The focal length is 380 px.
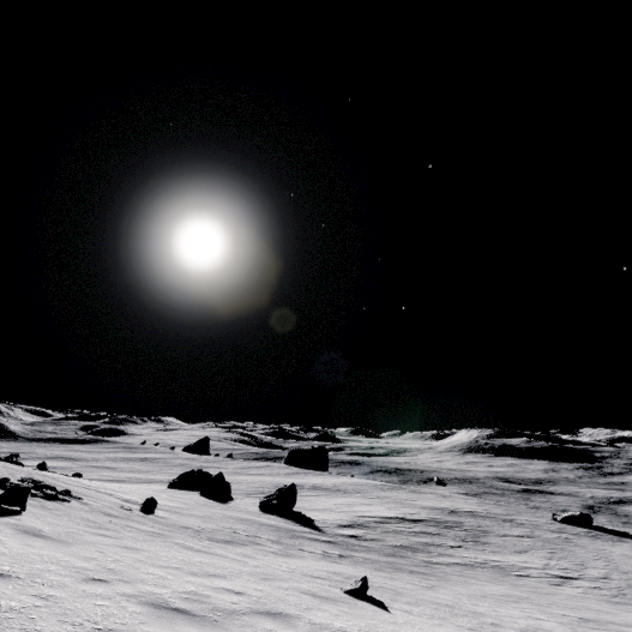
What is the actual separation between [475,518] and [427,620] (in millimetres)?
28890

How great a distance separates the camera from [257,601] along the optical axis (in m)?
6.38

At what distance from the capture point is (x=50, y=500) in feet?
38.0

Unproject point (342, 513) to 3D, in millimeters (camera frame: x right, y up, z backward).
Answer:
(2007, -15863, -29012)

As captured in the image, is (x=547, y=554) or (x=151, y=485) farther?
(x=151, y=485)

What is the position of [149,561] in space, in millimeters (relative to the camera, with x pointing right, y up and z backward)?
(-3368, -5035, -7244)

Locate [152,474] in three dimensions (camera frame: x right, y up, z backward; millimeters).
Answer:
(-26544, -26378, -59424)

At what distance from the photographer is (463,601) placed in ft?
36.7

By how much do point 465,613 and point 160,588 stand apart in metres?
8.47

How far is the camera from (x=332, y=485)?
5165cm

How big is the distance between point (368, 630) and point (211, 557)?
16.2 feet

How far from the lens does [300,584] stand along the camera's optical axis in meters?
8.70

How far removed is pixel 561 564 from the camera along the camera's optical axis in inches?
772

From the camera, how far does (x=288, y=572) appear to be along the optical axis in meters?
10.1

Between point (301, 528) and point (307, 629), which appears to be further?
point (301, 528)

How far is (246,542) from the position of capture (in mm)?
13833

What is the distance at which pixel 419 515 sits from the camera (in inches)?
1238

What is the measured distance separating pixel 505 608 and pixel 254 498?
1125 inches

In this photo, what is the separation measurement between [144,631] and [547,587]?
17.8 meters

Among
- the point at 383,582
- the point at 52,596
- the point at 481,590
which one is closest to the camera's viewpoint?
the point at 52,596

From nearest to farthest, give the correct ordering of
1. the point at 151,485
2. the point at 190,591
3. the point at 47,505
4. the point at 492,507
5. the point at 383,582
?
the point at 190,591 < the point at 47,505 < the point at 383,582 < the point at 492,507 < the point at 151,485

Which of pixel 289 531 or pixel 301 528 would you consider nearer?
pixel 289 531

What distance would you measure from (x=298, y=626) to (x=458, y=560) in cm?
1631
